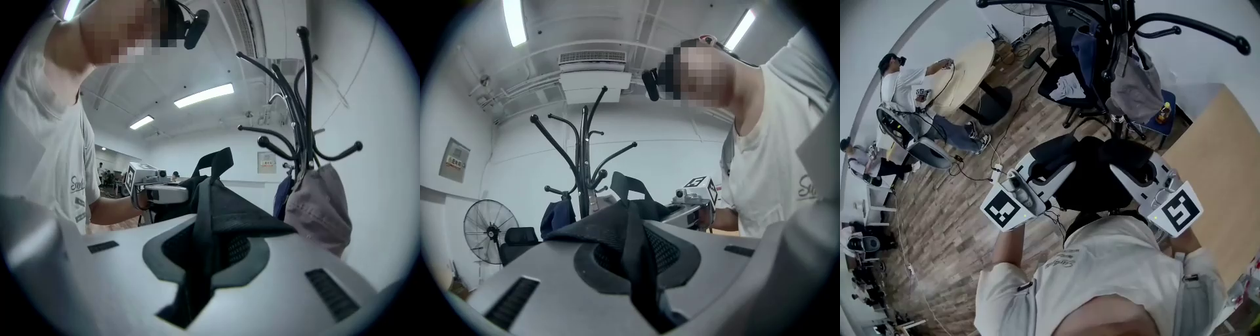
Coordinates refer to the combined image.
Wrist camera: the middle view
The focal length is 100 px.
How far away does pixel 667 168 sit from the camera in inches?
60.33

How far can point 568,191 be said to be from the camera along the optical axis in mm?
278

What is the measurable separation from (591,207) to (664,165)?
1.436 metres

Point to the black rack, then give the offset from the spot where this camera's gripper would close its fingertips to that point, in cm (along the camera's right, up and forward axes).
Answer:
(585, 147), offset (-17.4, 12.5, 22.4)

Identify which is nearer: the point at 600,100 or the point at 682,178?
the point at 600,100

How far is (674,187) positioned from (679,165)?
40.3 cm

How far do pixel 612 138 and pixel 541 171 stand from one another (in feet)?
3.848

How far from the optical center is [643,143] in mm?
1564

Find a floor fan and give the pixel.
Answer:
(489,230)

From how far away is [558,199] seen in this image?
1091 millimetres

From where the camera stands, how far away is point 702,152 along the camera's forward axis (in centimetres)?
188.3

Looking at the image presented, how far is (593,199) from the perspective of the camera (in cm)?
27.8

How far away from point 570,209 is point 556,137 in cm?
160.2

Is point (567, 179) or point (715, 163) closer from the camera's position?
point (567, 179)

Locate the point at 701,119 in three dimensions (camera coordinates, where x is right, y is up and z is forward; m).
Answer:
(1.933, 1.335, 2.248)

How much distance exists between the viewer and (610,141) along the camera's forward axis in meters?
1.452

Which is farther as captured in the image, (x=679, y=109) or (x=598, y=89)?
(x=679, y=109)

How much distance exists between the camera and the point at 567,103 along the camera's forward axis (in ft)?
4.480

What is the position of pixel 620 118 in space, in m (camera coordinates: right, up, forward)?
(-0.185, 0.846, 1.604)
